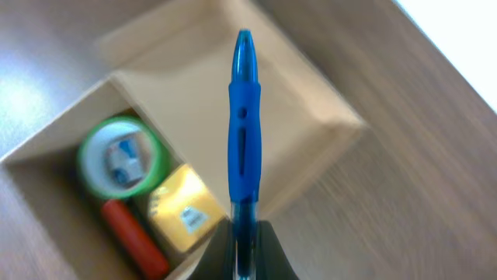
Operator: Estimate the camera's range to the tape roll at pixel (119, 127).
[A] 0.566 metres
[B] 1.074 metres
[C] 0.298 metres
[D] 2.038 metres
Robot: [C] 0.298 metres
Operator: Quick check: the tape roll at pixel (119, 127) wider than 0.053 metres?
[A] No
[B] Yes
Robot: [B] Yes
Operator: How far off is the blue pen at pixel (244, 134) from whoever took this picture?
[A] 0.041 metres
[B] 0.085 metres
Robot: [B] 0.085 metres
